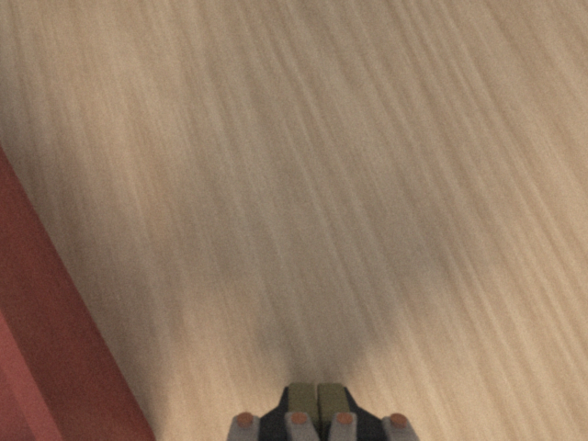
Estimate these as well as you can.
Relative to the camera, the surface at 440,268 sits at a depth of 0.145 m.
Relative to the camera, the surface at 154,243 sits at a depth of 0.143 m.
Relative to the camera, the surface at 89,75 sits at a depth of 0.157 m.
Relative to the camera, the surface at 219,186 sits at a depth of 0.149 m.
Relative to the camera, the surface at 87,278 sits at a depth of 0.139 m.
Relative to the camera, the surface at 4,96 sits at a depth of 0.154 m.
